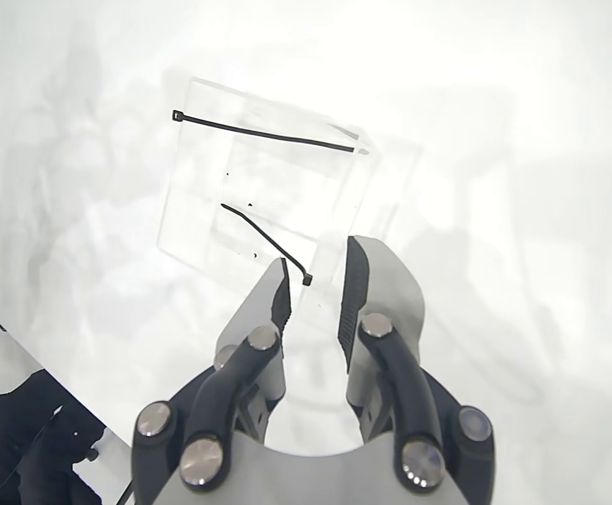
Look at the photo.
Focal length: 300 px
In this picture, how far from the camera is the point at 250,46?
~17.5 cm
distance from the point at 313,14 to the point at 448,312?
~18.0 cm
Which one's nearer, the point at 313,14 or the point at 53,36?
the point at 313,14
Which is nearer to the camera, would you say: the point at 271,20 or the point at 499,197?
the point at 499,197
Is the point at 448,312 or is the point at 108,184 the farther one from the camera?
the point at 108,184
